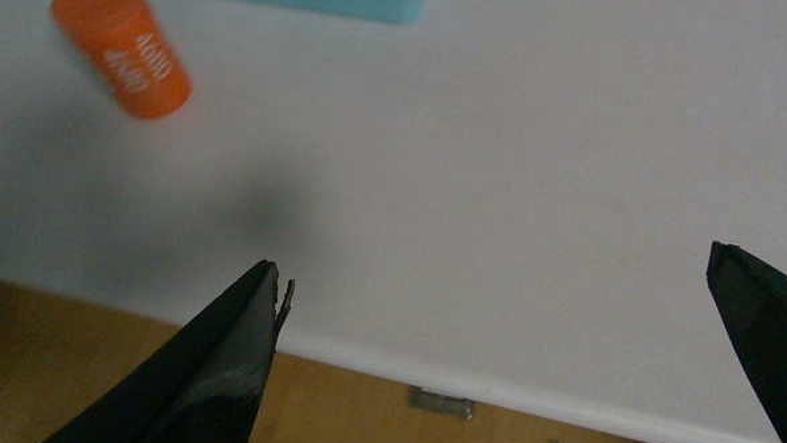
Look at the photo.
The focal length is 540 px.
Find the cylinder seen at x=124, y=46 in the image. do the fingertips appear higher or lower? lower
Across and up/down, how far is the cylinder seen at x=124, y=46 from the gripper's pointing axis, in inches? 6.8 in to the left, 1.1 in down
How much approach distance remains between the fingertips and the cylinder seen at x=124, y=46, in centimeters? 19.8 cm
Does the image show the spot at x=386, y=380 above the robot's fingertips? no
